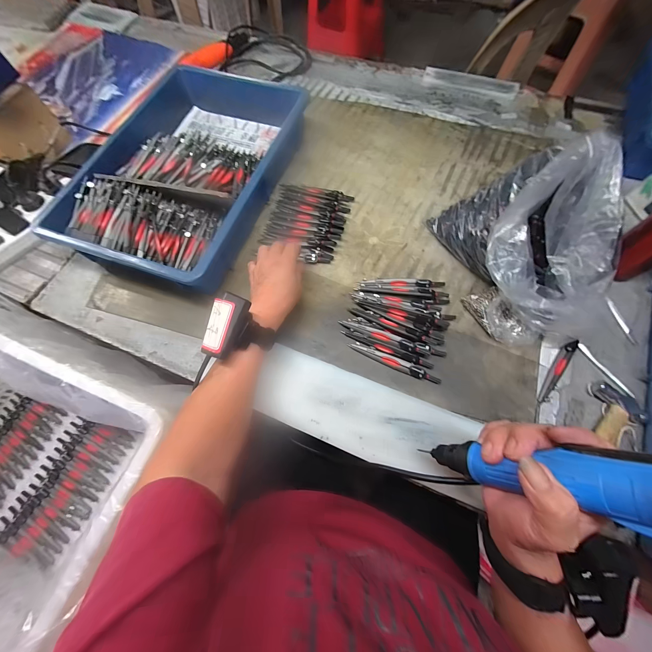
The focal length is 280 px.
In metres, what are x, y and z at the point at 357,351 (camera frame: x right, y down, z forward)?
(0.045, 0.036, 0.394)

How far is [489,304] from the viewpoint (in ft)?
1.29

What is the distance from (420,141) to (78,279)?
0.68m

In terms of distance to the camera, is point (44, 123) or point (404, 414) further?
point (44, 123)

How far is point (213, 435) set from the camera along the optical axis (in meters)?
0.27

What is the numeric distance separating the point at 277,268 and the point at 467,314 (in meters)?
0.28

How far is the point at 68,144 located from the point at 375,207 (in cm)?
67.2

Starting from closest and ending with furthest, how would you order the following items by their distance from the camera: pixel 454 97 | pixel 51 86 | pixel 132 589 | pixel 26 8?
pixel 132 589 → pixel 454 97 → pixel 51 86 → pixel 26 8

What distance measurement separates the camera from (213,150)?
1.561 ft

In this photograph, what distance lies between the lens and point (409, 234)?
47.3 cm

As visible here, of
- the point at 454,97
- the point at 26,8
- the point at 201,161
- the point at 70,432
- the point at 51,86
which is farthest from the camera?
the point at 26,8

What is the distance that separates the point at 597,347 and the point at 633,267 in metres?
0.14

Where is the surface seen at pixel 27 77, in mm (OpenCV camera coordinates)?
(-738, -613, 680)

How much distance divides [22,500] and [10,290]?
14.30 inches

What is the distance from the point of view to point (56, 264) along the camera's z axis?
470mm

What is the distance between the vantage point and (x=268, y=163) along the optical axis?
0.45 meters

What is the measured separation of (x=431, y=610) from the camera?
0.705 feet

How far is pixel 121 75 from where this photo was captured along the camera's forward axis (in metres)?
0.66

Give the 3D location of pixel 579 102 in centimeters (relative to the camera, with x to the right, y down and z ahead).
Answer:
(53.4, -46.9, 57.9)

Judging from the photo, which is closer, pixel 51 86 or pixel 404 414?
pixel 404 414

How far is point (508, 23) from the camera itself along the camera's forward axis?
56.5 cm

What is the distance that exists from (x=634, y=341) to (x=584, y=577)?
1.153 ft

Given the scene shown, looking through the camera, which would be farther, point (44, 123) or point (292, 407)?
point (44, 123)
